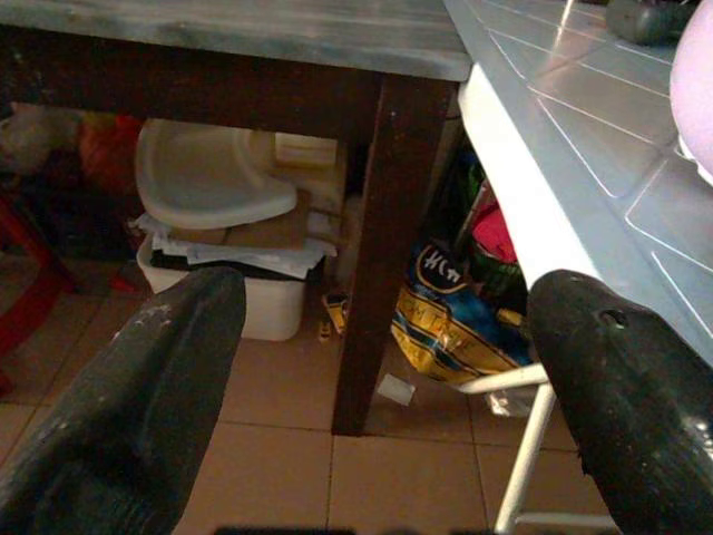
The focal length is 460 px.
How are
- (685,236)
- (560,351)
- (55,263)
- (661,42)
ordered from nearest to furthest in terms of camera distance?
(560,351) → (685,236) → (661,42) → (55,263)

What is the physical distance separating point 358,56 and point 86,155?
2.458 ft

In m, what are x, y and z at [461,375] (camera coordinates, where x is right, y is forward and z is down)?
(0.176, 0.780, 0.188)

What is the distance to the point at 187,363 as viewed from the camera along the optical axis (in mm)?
70

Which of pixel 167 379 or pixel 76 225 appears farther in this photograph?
pixel 76 225

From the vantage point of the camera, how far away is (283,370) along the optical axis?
34.94 inches

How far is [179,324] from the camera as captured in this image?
70 millimetres

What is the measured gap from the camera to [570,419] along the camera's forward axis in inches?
3.23

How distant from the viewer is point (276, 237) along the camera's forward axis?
31.45 inches

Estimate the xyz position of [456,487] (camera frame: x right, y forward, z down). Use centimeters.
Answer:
(16.9, 78.7, 38.7)

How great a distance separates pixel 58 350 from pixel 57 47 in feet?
2.310

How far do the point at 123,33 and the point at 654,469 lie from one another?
0.388 metres

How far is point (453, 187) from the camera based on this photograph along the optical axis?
101.8cm

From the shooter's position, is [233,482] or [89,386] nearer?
[89,386]

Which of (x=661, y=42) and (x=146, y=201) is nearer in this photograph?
(x=661, y=42)

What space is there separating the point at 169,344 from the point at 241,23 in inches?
13.59

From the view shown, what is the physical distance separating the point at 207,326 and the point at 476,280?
830 millimetres

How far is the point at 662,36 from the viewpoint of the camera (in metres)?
0.412

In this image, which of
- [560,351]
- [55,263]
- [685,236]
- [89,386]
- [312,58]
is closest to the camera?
[89,386]

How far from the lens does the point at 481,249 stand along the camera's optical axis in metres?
0.846

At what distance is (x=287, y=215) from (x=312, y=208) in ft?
0.182

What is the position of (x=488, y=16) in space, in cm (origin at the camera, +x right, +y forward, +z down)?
(12.8, 44.8, -24.8)

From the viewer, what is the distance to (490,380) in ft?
2.283
